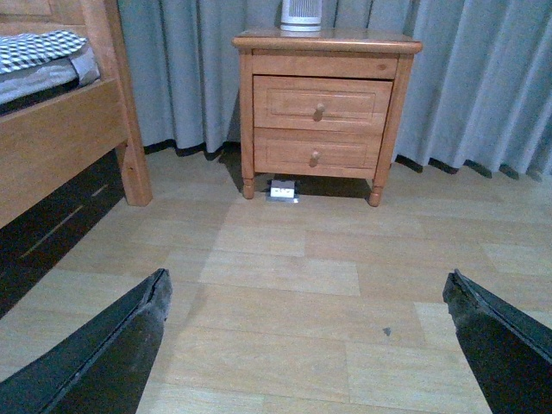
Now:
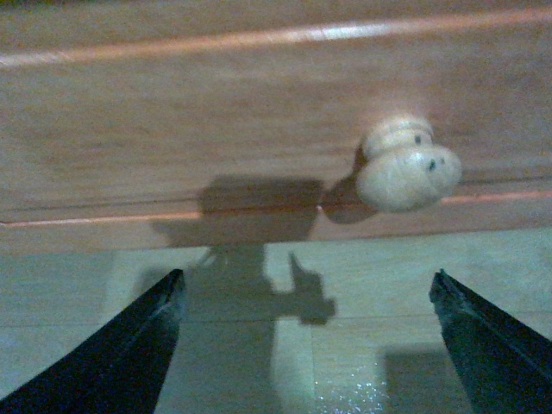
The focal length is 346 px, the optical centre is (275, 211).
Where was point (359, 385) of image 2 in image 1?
out of view
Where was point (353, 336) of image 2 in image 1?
[329, 389]
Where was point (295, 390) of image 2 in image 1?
out of view
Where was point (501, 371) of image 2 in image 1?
on the gripper
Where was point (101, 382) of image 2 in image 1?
on the gripper
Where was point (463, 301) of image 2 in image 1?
on the gripper
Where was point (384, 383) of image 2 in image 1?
out of view
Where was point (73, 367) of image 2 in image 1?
on the gripper
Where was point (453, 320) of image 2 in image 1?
on the gripper
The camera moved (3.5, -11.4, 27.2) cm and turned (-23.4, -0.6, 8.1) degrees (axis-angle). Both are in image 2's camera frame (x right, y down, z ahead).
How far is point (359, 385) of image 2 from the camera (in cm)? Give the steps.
In image 1: out of view, so can't triangulate
Depth: about 37.3 cm
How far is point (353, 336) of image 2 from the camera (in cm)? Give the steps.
In image 1: (329, 389)
Lens distortion: small
Corrected for the turn = (329, 389) rotated by (23.4, 0.6, -8.1) degrees = (339, 226)
Parallax in y = 226 - 336 = -110 px
Pixels from centre = 226 - 211 = 15 px
Depth = (focal length * move down - pixels from centre * move ahead) / parallax = (346 * (-11.4) - 15 * 27.2) / (-110) = (-3944.4 - 408) / (-110) = -4352.4 / (-110) = 39.6 cm
